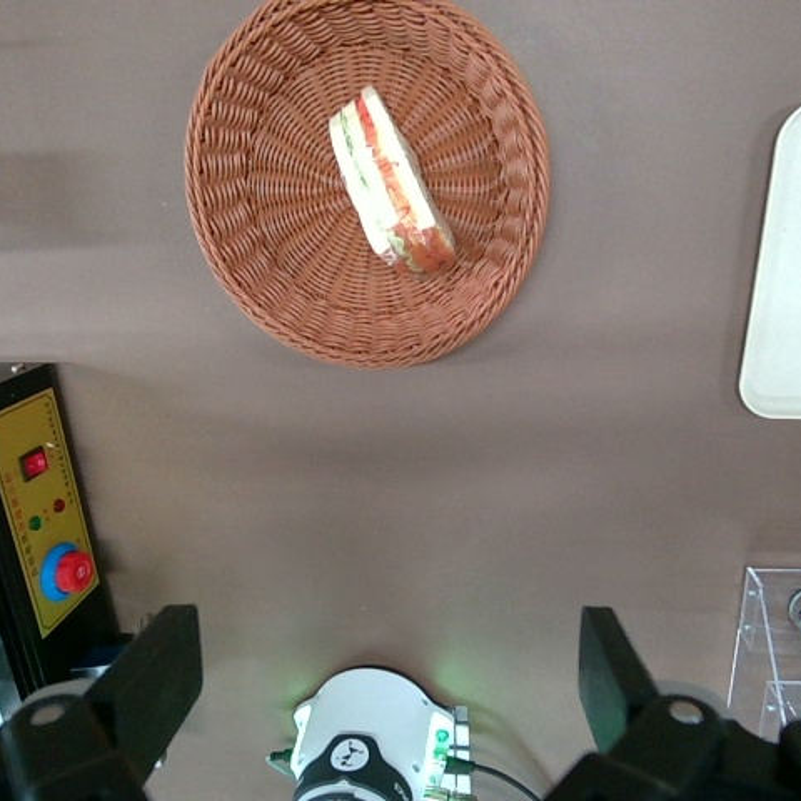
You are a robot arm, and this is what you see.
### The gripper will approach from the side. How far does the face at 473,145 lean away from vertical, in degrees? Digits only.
89

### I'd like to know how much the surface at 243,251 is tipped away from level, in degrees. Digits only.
59

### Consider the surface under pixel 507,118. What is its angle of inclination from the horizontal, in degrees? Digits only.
63

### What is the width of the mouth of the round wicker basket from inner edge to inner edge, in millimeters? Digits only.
273

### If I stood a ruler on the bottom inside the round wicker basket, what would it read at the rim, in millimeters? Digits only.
44

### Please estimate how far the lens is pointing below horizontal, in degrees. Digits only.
69

